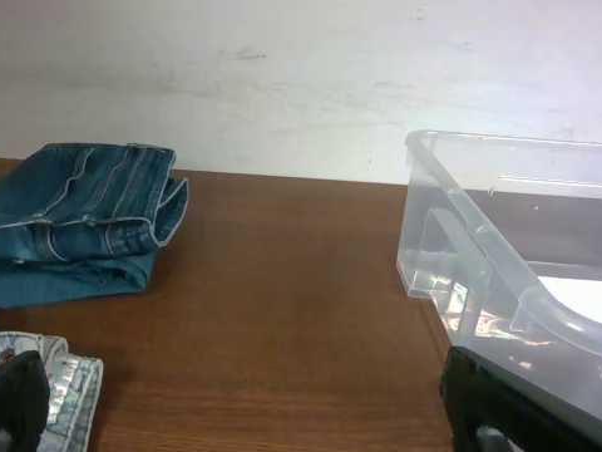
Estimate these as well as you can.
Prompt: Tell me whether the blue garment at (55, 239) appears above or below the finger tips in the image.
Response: Above.

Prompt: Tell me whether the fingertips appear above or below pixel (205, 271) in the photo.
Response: Below.

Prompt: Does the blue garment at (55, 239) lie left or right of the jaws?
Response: Left.

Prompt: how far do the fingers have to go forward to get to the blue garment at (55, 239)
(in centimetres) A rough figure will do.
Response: About 24 cm.

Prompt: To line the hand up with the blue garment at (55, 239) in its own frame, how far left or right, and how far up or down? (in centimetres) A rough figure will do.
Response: Left: 16 cm / down: 9 cm.

